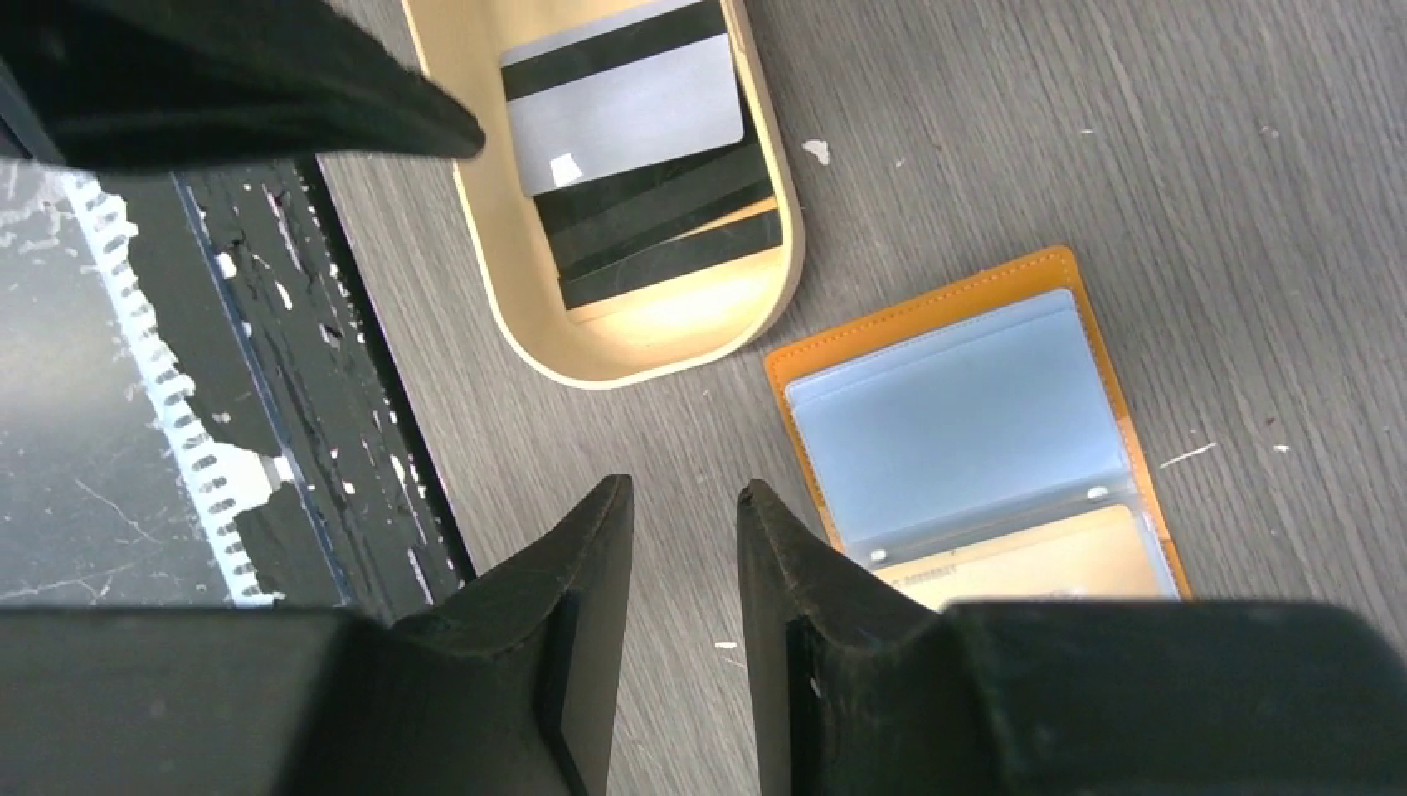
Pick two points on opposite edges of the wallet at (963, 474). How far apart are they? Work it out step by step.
Real span ≈ 10.2 cm
Edge pixels: (824, 523), (1128, 417)
Span in pixels = √((1128 - 824)² + (523 - 417)²) = 322 px
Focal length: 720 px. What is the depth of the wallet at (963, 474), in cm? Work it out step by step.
Distance from the camera = focal length × real span / span in pixels = 720 × 10.2 / 322 = 22.8 cm
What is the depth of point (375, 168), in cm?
29.1
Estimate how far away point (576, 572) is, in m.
0.093
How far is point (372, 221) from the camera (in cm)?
29.4
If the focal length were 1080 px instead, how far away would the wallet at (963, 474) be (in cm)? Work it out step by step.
Distance from the camera = focal length × real span / span in pixels = 1080 × 10.2 / 322 = 34.2 cm
